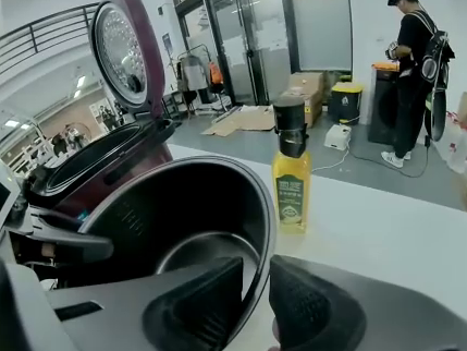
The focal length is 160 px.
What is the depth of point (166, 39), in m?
2.848
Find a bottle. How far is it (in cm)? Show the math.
Pixel: (293, 160)
Edge pixels: (272, 164), (310, 164)
Span in pixels = 310 - 272 = 38 px
Real span ≈ 4.5 cm
Distance from the camera = focal length · real span / span in pixels = 160 · 4.5 / 38 = 18.9 cm
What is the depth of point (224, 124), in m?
2.883
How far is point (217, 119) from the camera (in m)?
3.193
